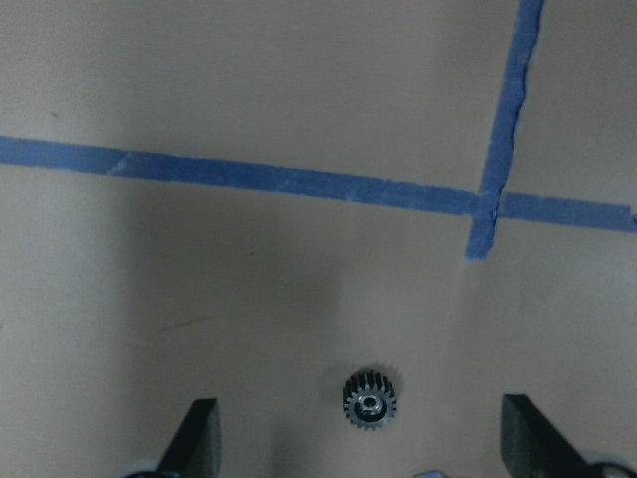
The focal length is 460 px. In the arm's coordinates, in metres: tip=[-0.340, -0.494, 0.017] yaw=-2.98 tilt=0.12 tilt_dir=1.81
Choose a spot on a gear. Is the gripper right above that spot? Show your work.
Gear: at (371, 398)
Going straight down, the gripper lands at: (350, 358)
Error right in the image ≈ 0.008 m
Error up in the image ≈ -0.017 m
Image right, in the arm's axes = (cos(yaw), sin(yaw)) = (cos(-2.98), sin(-2.98)) = (-0.987, -0.161)
Image up, in the arm's axes = (-sin(yaw), cos(yaw)) = (0.161, -0.987)
Move = error right × image right + error up × image up = 0.008 × (-0.987, -0.161) + (-0.017) × (0.161, -0.987) = (-0.011, 0.015) m
Target = tip + move = (-0.340, -0.494) + (-0.011, 0.015) = (-0.351, -0.479) m
Distance to move = √((-0.011)² + 0.015²) = 0.019 m
Lined up (within 0.02 m)? 0.019 < 0.02, so yes
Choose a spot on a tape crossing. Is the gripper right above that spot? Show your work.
Tape crossing: at (484, 203)
Going straight down, the gripper lands at: (350, 358)
Error right in the image ≈ 0.052 m
Error up in the image ≈ 0.064 m
Image right, in the arm's axes = (cos(yaw), sin(yaw)) = (cos(-2.98), sin(-2.98)) = (-0.987, -0.161)
Image up, in the arm's axes = (-sin(yaw), cos(yaw)) = (0.161, -0.987)
Move = error right × image right + error up × image up = 0.052 × (-0.987, -0.161) + 0.064 × (0.161, -0.987) = (-0.041, -0.072) m
Target = tip + move = (-0.340, -0.494) + (-0.041, -0.072) = (-0.381, -0.566) m
Distance to move = √((-0.041)² + (-0.072)²) = 0.083 m
Lined up (within 0.02 m)? 0.083 ≥ 0.02, so no
